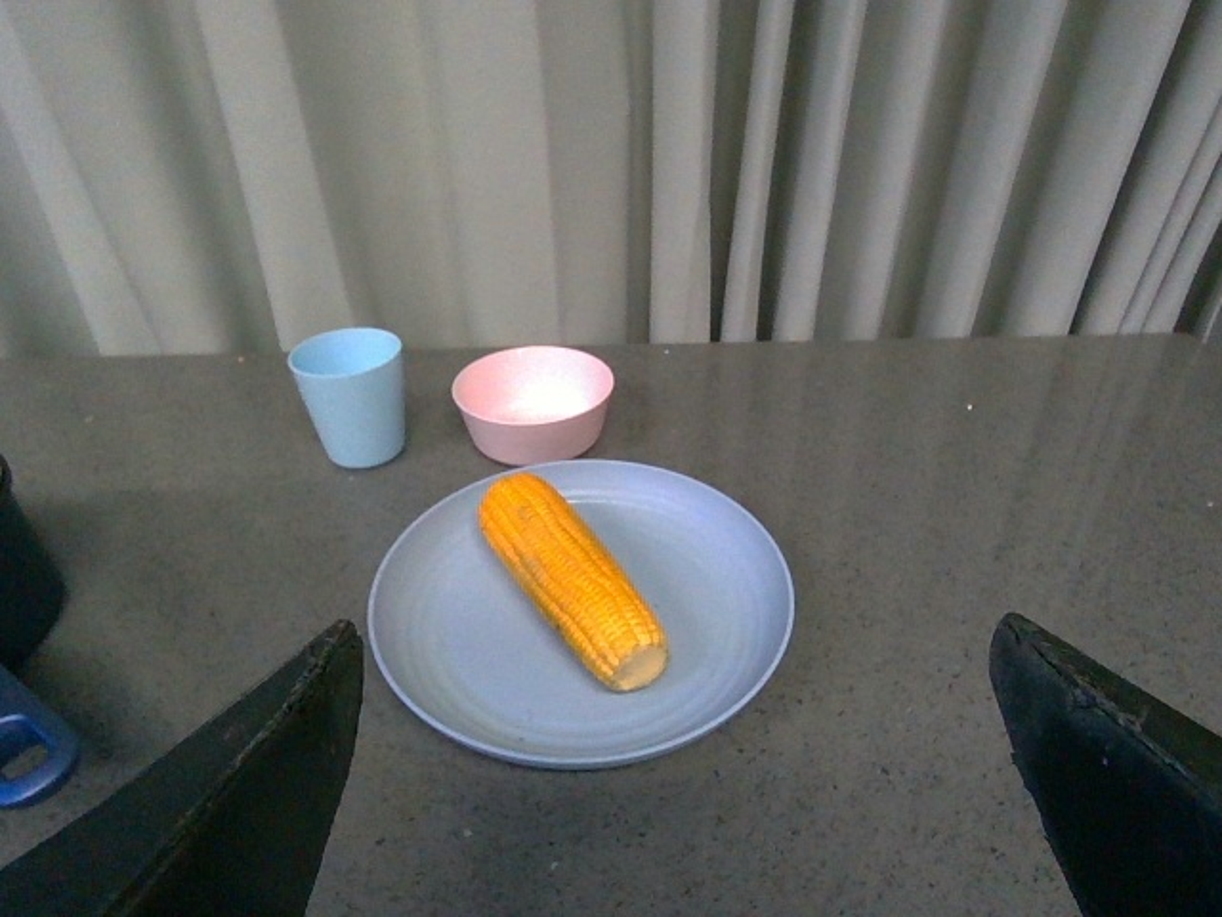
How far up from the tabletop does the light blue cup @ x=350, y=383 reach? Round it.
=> Its top is 0.08m up.
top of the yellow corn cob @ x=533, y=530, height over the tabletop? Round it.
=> It reaches 0.05m.
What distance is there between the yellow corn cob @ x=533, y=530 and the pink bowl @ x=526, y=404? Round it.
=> About 0.22m apart.
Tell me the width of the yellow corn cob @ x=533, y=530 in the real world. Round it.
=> About 0.04m, judging by the image.
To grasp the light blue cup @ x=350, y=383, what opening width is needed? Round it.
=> Just about 0.07m.
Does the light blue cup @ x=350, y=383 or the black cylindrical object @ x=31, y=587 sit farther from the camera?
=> The light blue cup, it's more distant.
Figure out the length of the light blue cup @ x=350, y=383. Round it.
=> It's about 0.10m long.
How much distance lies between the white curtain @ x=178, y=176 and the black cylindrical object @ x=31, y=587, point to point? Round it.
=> Close to 0.40m.
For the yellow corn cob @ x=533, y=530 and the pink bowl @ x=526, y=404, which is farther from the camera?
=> That would be the pink bowl.
